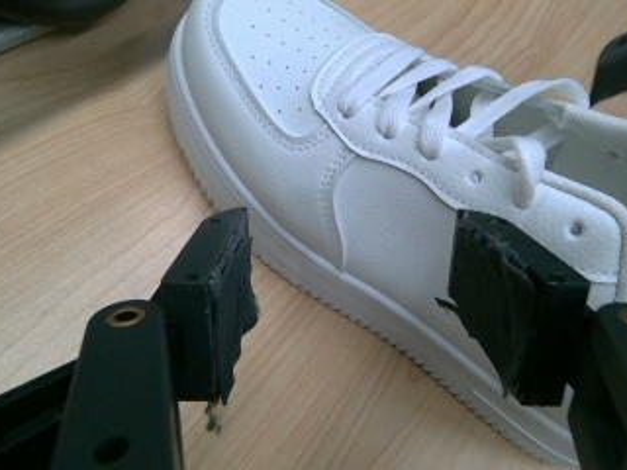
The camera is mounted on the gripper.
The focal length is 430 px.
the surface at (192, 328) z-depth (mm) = 74
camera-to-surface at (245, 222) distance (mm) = 104
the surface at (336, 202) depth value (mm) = 155
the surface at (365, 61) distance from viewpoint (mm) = 158
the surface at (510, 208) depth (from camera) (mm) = 122
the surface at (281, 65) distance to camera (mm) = 161
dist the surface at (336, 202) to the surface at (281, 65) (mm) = 57
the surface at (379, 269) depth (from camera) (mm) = 159
